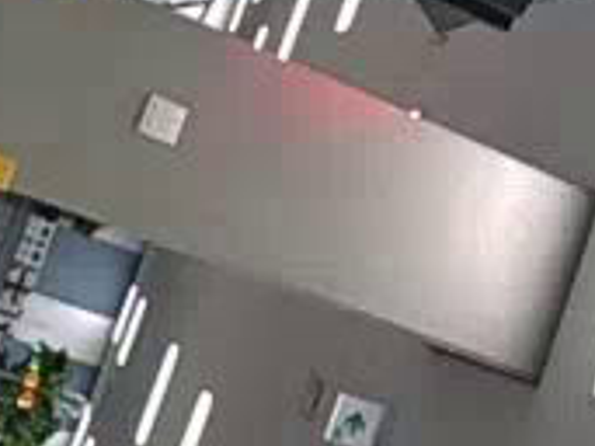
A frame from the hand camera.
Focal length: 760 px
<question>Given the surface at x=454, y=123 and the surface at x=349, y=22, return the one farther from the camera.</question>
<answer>surface at x=349, y=22</answer>
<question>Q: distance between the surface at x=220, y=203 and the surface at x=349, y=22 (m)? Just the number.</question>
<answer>3.93</answer>
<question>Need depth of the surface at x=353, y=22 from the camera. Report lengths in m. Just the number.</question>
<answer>5.90</answer>
